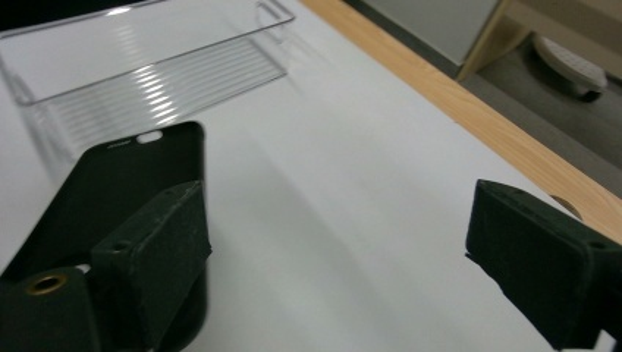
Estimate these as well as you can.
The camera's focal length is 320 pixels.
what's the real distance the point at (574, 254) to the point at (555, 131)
That's roughly 66 inches.
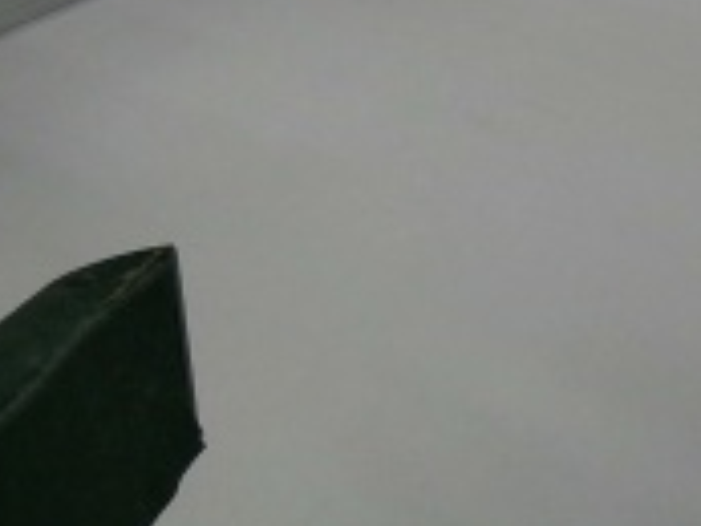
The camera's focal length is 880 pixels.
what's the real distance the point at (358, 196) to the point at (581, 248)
That's roughly 3 inches.
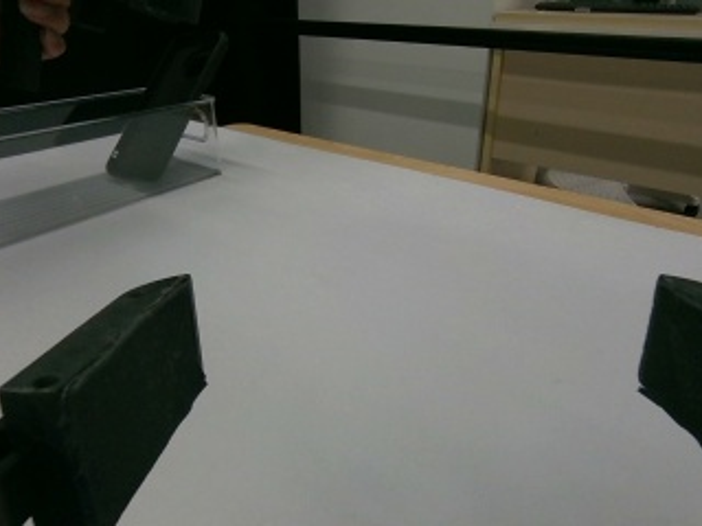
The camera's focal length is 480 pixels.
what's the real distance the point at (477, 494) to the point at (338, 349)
That's roughly 4 inches.
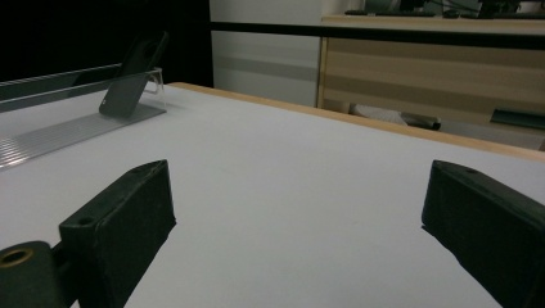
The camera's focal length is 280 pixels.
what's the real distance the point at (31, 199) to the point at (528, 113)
That's roughly 62 inches.
